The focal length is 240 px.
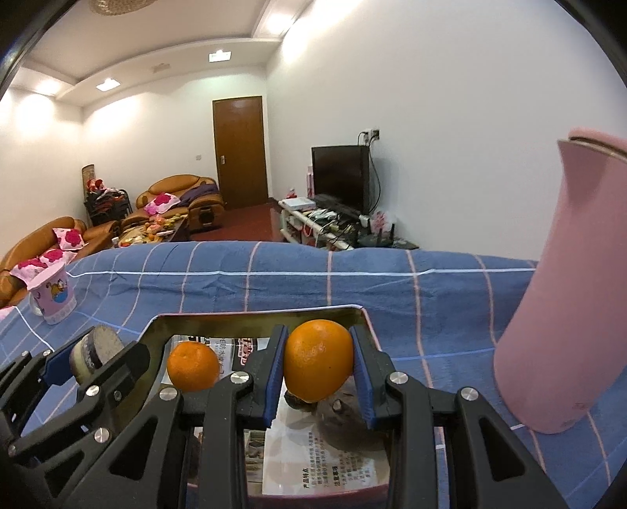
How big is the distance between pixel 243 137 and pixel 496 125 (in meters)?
4.001

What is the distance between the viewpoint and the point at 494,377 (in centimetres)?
15.9

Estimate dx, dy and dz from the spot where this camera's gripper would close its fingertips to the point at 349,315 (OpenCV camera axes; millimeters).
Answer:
(28, 3, 77)

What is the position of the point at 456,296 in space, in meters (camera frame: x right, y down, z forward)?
(0.144, 0.028, 0.217)

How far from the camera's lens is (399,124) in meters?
1.136

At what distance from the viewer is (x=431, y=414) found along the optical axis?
0.056 metres

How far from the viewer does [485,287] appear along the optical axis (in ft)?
0.700

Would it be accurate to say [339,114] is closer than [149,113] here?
Yes

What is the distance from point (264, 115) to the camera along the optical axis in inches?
141.52

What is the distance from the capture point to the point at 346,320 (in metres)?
0.209

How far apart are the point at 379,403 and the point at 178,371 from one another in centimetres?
15.9

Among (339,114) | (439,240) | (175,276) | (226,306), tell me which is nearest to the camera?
(226,306)

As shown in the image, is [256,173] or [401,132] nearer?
[401,132]

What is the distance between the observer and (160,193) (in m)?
3.037

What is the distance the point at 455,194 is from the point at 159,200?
3493 mm

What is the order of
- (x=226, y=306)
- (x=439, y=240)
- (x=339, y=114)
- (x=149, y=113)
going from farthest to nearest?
(x=149, y=113) > (x=339, y=114) > (x=439, y=240) > (x=226, y=306)

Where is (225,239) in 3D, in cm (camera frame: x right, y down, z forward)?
(-110.4, -37.6, 278.2)

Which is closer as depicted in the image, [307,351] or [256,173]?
[307,351]

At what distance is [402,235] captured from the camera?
4.532 feet

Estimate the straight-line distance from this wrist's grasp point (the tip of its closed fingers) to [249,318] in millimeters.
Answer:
96

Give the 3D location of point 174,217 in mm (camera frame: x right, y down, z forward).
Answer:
(-1400, -521, 2045)

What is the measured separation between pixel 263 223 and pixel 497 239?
2.936 m

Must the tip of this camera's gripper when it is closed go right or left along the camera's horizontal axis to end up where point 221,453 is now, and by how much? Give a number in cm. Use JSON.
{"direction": "left", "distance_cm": 2.5}

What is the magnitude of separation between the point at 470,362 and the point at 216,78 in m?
4.788

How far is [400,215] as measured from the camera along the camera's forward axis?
1.356 meters

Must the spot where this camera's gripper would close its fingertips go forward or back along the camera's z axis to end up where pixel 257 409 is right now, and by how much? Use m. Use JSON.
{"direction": "back", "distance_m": 0.063}

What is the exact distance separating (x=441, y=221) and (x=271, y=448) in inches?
47.86
